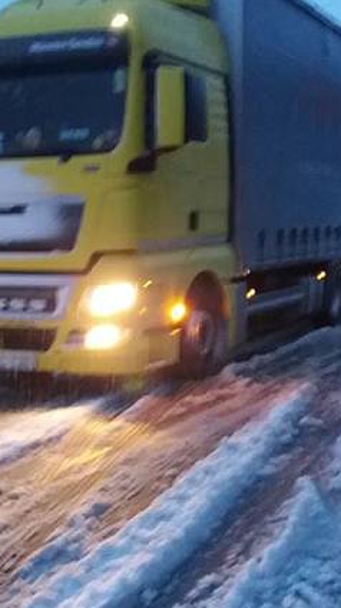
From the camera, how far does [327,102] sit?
41.3 ft

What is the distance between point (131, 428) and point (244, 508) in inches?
84.2

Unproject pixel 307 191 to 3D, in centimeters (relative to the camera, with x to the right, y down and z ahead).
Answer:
(166, -136, 1176)

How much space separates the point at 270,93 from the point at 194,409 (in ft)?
13.5

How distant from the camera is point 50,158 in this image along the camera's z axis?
7968 millimetres

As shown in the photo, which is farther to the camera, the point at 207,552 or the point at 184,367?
the point at 184,367

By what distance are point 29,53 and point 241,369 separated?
12.7ft

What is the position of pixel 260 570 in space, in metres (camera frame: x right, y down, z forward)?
(0.40, 1.19, 4.25)

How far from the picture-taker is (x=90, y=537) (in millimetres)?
4686

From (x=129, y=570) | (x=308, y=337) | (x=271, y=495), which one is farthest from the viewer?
(x=308, y=337)

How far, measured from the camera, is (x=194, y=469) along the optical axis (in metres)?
5.85

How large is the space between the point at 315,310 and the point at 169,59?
5.60 m

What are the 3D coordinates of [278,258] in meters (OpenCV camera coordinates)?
(1.23, -0.51, 10.94)

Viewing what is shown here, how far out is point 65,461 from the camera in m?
6.24

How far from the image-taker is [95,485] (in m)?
5.64

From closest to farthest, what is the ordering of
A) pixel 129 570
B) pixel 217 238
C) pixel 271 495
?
pixel 129 570
pixel 271 495
pixel 217 238

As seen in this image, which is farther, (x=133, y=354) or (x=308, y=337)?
(x=308, y=337)

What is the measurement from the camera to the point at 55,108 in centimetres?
809

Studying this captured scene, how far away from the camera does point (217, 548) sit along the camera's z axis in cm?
459

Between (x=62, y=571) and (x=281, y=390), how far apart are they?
15.3 feet

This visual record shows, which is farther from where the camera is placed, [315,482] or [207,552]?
[315,482]

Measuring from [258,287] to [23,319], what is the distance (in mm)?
3632

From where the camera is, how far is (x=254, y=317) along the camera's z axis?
1209 centimetres
